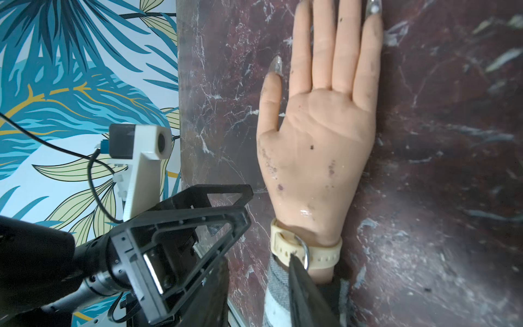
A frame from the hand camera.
the beige strap at 324,257 ahead of fingertips along the approach axis	2.4 cm
left or right from the jaws to the beige strap at 324,257	Right
